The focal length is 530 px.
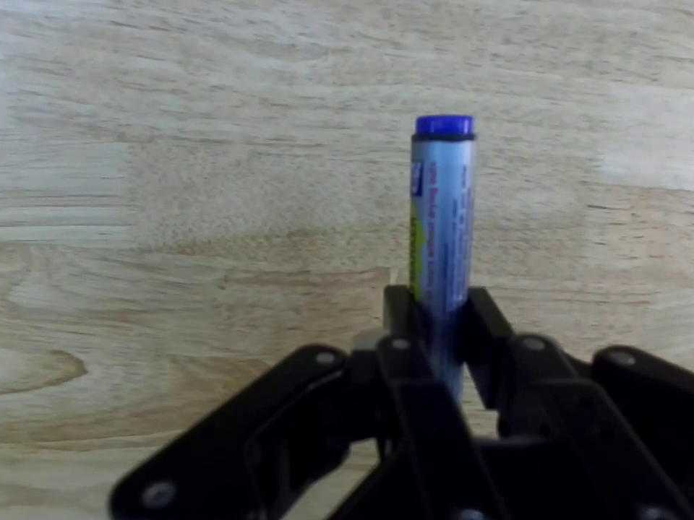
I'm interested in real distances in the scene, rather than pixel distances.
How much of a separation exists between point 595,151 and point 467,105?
0.07 meters

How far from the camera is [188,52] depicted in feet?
0.81

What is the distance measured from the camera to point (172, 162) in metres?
0.25

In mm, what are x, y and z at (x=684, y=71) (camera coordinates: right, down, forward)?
(172, -96, 272)

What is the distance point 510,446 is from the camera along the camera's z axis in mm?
96

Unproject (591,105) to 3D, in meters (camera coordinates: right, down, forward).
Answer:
(0.124, -0.078, 0.269)

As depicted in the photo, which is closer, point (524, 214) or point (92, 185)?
point (92, 185)

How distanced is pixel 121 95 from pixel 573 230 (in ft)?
0.77

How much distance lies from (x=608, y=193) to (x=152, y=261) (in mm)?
235

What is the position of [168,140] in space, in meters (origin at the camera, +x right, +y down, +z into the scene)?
(-0.085, -0.057, 0.252)

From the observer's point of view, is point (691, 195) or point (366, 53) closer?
point (366, 53)

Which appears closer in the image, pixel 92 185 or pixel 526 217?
pixel 92 185

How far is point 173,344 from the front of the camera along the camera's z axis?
0.27m

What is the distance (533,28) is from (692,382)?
0.672 ft

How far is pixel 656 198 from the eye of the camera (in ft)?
0.92

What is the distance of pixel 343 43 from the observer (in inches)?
9.96

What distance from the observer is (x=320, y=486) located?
0.28m

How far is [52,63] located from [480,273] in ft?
0.75

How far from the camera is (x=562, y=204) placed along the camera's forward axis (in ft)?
0.90

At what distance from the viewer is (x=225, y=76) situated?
25.0 centimetres

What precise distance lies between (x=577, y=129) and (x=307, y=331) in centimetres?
17.1
